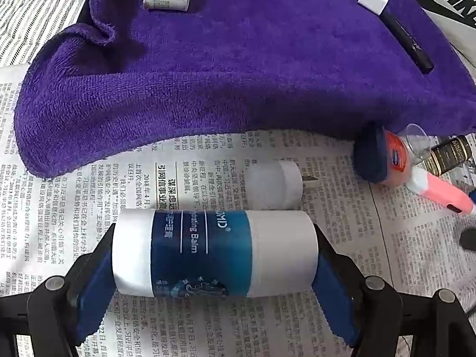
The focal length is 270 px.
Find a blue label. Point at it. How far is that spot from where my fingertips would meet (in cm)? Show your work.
Where the fingertips would meet: at (213, 227), depth ≈ 13.1 cm
Blue label: at (202, 252), depth ≈ 8.8 cm
Forward = object depth - fingertip depth = 8.8 - 13.1 = -4.3 cm
Right of the fingertips ≈ -0.4 cm
Down from the fingertips ≈ -0.3 cm
Straight-line distance = √(forward² + right² + down²) = √((-4.3)² + (-0.4)² + (-0.3)²) = 4.3 cm
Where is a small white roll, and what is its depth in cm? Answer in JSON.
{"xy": [274, 185], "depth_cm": 12.2}
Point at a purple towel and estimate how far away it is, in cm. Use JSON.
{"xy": [276, 47], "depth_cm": 17.8}
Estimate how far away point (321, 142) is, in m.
0.155
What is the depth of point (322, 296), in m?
0.083
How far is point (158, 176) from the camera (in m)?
0.134
